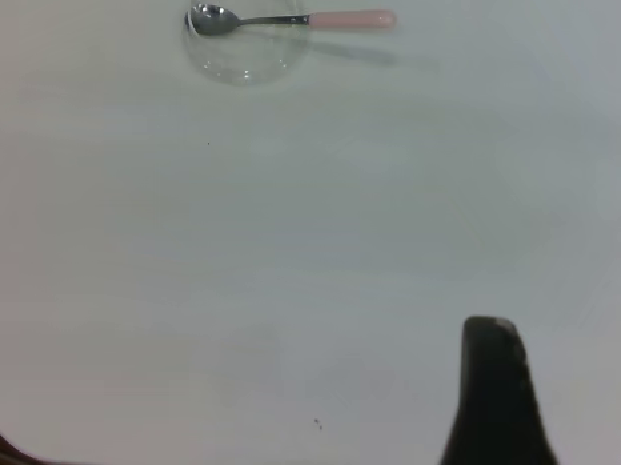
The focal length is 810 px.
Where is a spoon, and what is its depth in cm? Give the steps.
Position in the image: (209, 19)
Edge pixels: (188, 18), (393, 26)
Size in pixels = sqrt((393 - 188)^2 + (26 - 18)^2) = 205 px
Real size: about 14.3 cm
Distance = focal length * real size / size in pixels = 810 * 14.3 / 205 = 56.5 cm
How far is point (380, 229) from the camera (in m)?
0.498
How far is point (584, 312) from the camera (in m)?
0.477
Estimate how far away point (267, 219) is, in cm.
49.8
